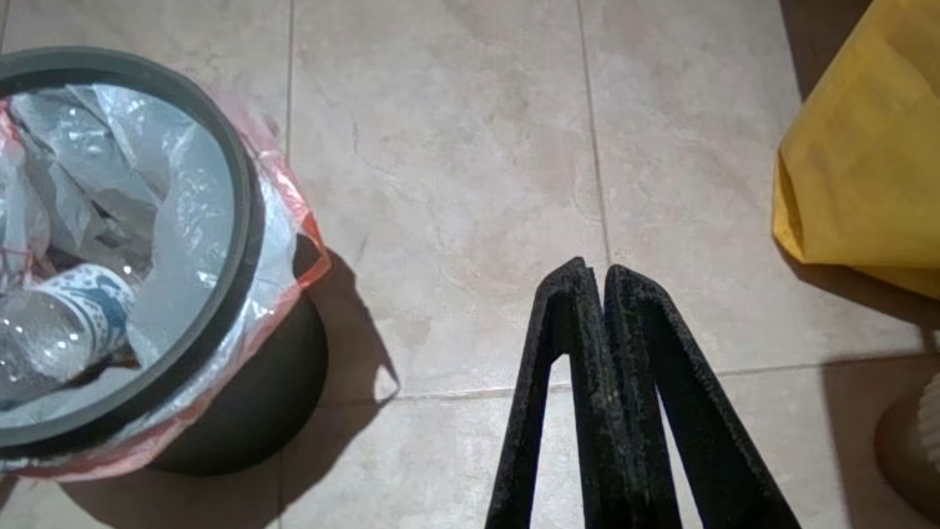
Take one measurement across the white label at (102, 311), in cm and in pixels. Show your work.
Physical span ≈ 6.0 cm
Edge pixels: (68, 271), (124, 337)
Span in the image = √((124 - 68)² + (337 - 271)²) = 87 px
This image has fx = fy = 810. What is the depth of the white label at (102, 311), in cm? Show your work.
Depth = focal length × physical span / span in the image = 810 × 6.0 / 87 = 55.9 cm
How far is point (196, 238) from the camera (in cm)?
49.0
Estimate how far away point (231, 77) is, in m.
0.816
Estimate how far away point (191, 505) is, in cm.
69.0
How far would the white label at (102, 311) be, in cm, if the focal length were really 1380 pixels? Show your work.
Depth = focal length × physical span / span in the image = 1380 × 6.0 / 87 = 95.2 cm
